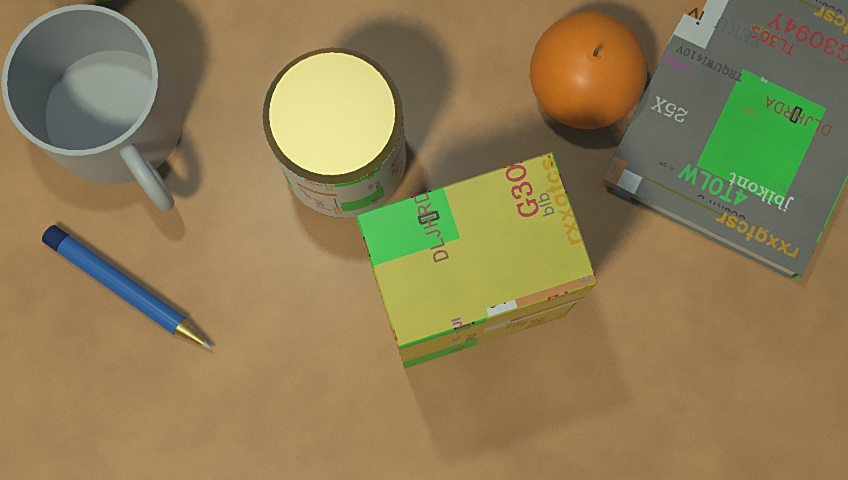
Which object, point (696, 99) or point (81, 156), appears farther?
point (696, 99)

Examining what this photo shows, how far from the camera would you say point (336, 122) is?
0.696m

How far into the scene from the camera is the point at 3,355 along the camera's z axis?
787 millimetres

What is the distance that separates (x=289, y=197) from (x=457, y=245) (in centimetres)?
19.5

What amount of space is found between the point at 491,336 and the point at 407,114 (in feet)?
0.497

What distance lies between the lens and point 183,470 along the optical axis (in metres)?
0.776

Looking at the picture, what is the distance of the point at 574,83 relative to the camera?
2.467 feet

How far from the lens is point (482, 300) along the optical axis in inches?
24.84

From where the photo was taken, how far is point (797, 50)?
79.5 cm

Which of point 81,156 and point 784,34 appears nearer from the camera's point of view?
point 81,156

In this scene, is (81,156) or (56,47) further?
(56,47)

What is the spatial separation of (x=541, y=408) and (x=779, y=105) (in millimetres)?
229

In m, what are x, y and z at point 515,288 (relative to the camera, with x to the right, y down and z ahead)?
(0.043, 0.023, 0.632)

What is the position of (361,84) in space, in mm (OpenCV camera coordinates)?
(-33, -82, 699)

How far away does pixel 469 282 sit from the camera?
0.632 meters

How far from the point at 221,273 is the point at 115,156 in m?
0.099

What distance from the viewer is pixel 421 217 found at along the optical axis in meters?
0.637
